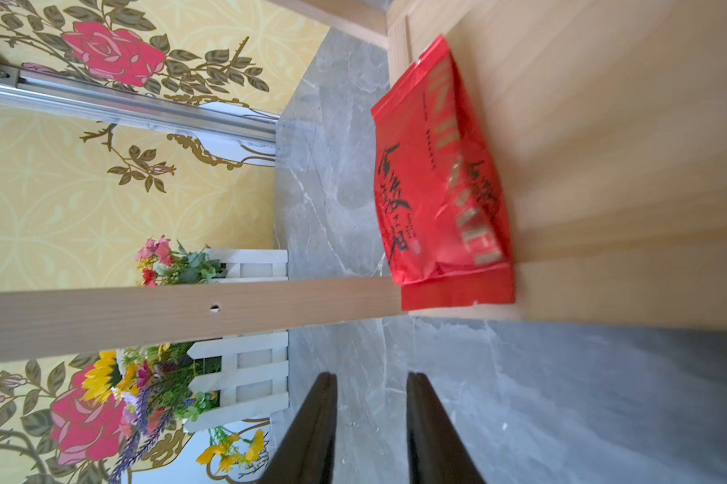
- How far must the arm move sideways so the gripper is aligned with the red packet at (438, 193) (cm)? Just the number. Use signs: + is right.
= 2.9
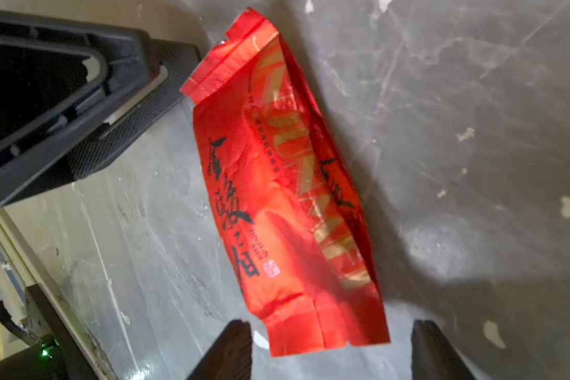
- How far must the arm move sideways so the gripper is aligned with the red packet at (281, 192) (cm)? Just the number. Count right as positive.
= -1.5
